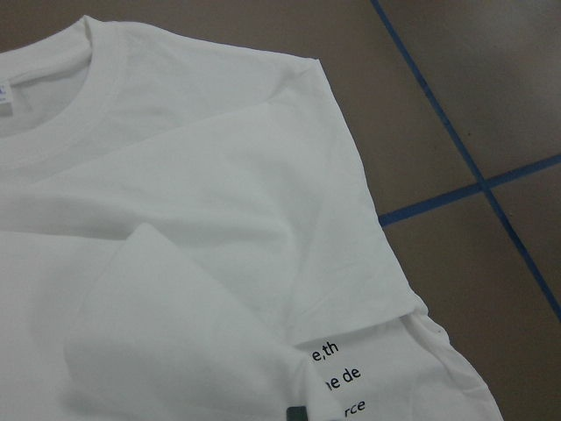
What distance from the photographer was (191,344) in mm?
203

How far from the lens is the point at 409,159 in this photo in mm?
388

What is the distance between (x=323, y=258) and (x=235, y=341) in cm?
12.1

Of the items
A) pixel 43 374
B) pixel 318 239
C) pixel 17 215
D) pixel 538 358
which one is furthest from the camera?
pixel 538 358

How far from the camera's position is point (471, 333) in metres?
0.331

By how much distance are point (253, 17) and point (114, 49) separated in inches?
5.54

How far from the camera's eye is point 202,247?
0.284 metres

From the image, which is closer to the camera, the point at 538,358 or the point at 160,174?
the point at 160,174

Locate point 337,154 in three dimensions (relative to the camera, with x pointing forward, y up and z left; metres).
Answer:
(0.348, 0.050, -0.049)

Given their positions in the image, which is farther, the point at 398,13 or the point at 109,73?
the point at 398,13

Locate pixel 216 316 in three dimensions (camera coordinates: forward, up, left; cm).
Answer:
(21.1, -5.3, 3.4)

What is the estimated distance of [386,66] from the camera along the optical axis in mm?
432

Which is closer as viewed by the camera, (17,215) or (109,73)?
(17,215)

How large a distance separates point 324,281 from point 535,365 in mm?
199

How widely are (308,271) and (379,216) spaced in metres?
0.092

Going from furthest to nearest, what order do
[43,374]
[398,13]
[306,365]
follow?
[398,13]
[43,374]
[306,365]

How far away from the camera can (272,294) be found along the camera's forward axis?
0.934ft

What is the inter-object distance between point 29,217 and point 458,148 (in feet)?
1.249

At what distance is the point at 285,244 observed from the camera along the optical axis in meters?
0.303

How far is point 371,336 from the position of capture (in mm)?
295

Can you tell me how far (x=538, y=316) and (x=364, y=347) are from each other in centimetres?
18.3

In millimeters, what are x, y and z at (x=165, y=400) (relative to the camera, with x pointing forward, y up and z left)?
(205, -94, 58)

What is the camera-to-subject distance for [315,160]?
346 millimetres
